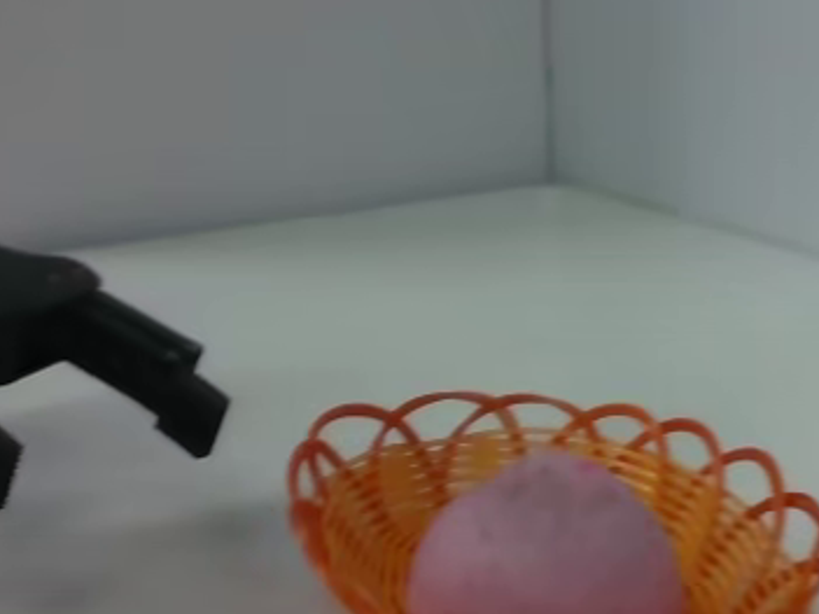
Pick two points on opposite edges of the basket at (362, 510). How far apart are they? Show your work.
Physical size ≈ 11.6 cm
Edge pixels: (308, 559), (807, 611)
Size in pixels = √((807 − 308)² + (611 − 559)²) = 502 px
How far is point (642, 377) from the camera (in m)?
0.596
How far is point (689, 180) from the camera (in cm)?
87.6
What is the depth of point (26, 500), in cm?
48.9
